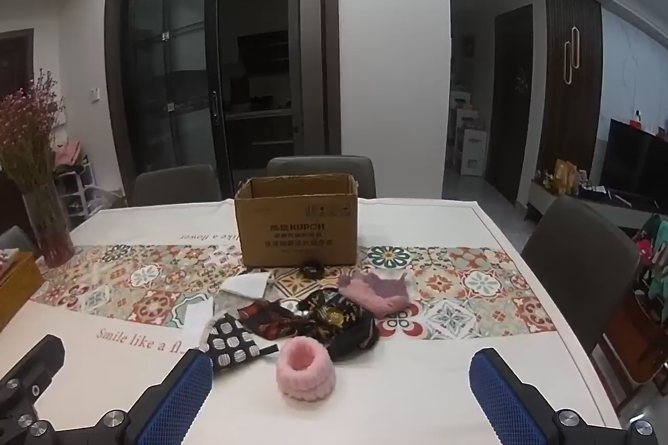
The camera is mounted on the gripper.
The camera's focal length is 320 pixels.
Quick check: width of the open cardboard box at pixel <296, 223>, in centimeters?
23.0 cm
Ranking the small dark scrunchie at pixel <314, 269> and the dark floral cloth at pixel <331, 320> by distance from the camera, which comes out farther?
The small dark scrunchie
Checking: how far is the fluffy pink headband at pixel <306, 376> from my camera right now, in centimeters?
35.5 cm
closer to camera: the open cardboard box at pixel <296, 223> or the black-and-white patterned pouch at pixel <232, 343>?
The black-and-white patterned pouch
